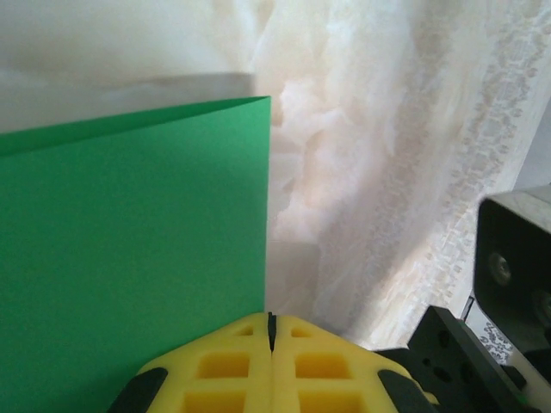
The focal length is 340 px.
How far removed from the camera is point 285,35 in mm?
70

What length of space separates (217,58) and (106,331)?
2.14 inches

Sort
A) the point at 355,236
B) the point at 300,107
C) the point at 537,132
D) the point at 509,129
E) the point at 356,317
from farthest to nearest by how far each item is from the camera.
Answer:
the point at 537,132, the point at 509,129, the point at 356,317, the point at 355,236, the point at 300,107

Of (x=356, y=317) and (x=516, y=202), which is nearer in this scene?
(x=516, y=202)

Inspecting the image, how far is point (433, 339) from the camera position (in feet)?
0.44

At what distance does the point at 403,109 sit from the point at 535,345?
8.4 cm

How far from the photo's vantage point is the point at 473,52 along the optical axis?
6.23 inches

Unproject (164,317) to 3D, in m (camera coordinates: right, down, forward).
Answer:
(-0.022, 0.023, 0.071)

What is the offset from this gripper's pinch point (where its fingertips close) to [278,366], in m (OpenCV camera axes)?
(0.001, -0.004, -0.029)

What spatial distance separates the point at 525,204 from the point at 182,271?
0.293ft

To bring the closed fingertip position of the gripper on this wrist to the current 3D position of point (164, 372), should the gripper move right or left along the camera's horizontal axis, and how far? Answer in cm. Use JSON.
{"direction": "left", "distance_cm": 2.0}

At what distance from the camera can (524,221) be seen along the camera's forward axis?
84 mm

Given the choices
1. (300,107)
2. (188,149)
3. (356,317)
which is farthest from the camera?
(356,317)

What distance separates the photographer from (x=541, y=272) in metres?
0.08

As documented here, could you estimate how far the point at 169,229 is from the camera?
0.217ft

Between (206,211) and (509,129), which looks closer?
(206,211)

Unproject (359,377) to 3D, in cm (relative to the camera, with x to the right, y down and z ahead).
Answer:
(1.6, 3.1, 6.2)

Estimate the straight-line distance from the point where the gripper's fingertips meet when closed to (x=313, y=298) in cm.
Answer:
3.5

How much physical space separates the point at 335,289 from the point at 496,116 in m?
0.20

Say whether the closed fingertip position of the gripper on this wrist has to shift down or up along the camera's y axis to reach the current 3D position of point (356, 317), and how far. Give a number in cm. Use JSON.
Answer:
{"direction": "down", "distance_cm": 1.9}

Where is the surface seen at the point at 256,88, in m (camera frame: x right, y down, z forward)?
(-0.003, -0.025, 0.070)

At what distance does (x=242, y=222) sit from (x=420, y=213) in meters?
0.14

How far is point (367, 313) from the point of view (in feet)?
0.59

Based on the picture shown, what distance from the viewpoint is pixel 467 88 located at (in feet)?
0.56

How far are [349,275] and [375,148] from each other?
55 mm

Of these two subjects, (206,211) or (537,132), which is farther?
(537,132)

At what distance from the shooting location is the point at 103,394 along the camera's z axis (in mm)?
67
